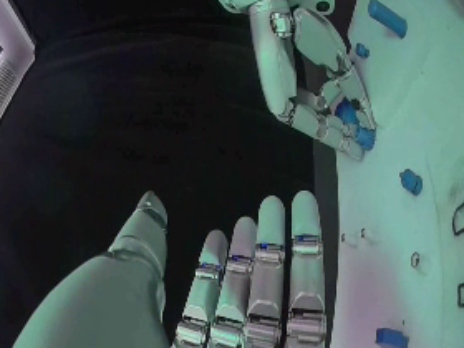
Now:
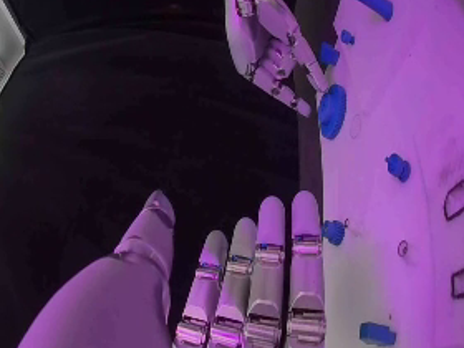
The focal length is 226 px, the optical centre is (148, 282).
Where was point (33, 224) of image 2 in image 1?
[48, 229]
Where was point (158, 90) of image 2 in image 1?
[169, 94]
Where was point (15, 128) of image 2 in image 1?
[27, 133]
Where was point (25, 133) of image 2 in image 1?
[37, 138]
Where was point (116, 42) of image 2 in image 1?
[126, 46]
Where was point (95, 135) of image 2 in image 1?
[107, 140]
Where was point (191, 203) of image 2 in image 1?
[204, 207]
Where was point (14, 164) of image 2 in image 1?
[26, 170]
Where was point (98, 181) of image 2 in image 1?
[112, 186]
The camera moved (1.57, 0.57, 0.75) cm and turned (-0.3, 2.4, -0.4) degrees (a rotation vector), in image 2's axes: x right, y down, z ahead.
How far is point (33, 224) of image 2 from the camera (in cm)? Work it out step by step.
In image 1: (48, 229)
Lens distortion: too large to triangulate
Depth by eye ≈ 72.6 cm
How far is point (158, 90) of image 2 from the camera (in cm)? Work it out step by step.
In image 1: (169, 94)
Lens distortion: too large to triangulate
Depth by eye ≈ 76.3 cm
